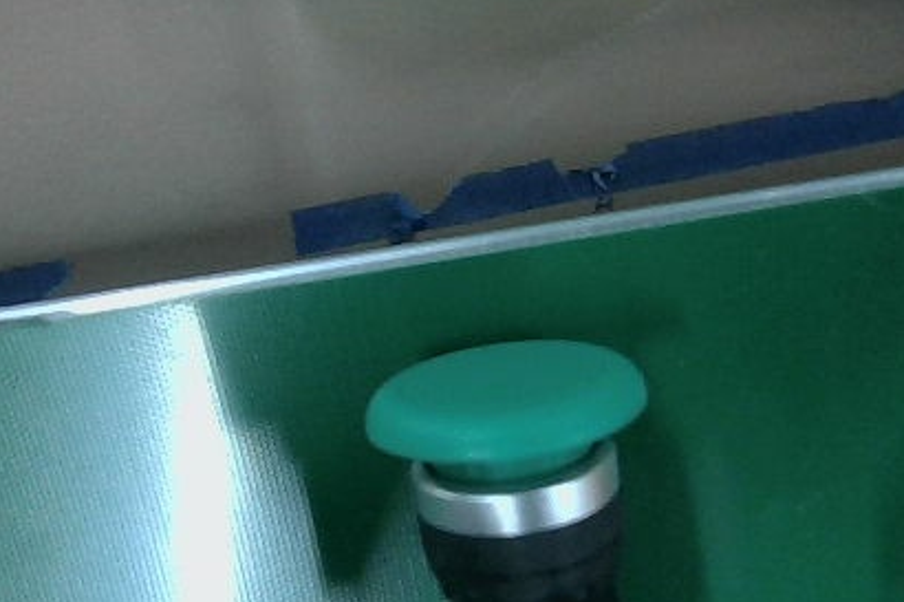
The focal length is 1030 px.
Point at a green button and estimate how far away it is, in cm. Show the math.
Position in the image: (508, 411)
Endpoints: (366, 430), (644, 395)
Size in pixels = √((644 − 366)² + (430 − 395)²) = 280 px
True size ≈ 4.3 cm
Distance from the camera = focal length × true size ÷ size in pixels = 1030 × 4.3 ÷ 280 = 15.8 cm
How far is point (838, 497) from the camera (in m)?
0.166
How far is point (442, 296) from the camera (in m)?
0.161
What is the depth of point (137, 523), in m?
0.168
